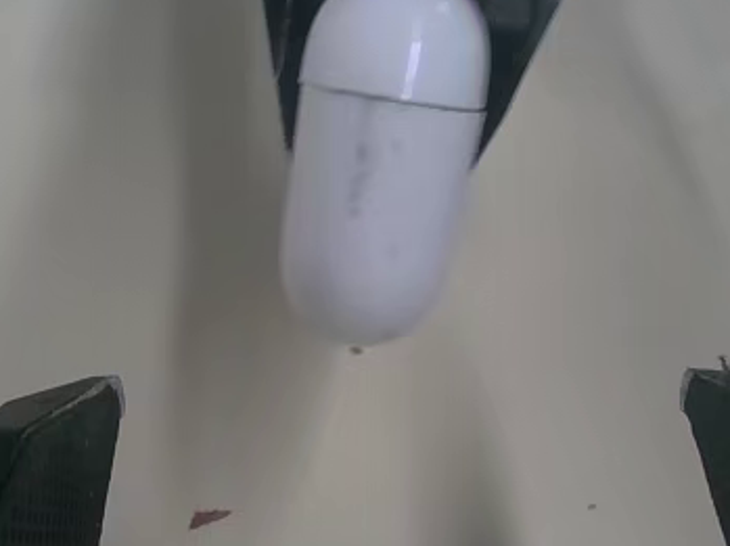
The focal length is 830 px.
Operator: How far away does pixel (505, 478) sit from the point where this was shot? Tell me briefly.
Robot: The depth is 15 centimetres.
Operator: Tell me the distance from the viewpoint to the case at (383, 147). Tell me briefly.
Robot: Depth: 9 centimetres.
Operator: So how far away from us is pixel (285, 528) in this picture? Tell me briefly.
Robot: Maybe 14 centimetres.
Operator: Could you estimate how far pixel (375, 88) is from the camera? Tell me briefly.
Robot: 9 centimetres or so.
Operator: Give me the range from the camera to pixel (42, 55). Tell me briefly.
Robot: The depth is 20 centimetres.
Operator: Could you work out the distance between the case at (383, 147) and pixel (346, 252)? Tell me briefly.
Robot: They're about 1 centimetre apart.
Operator: Estimate the real-world distance between pixel (398, 21) and pixel (78, 480). Tell me briefly.
Robot: That's roughly 6 centimetres.
Operator: Would you say pixel (78, 480) sits under 15 centimetres away from the camera? (Y/N)
Robot: Y
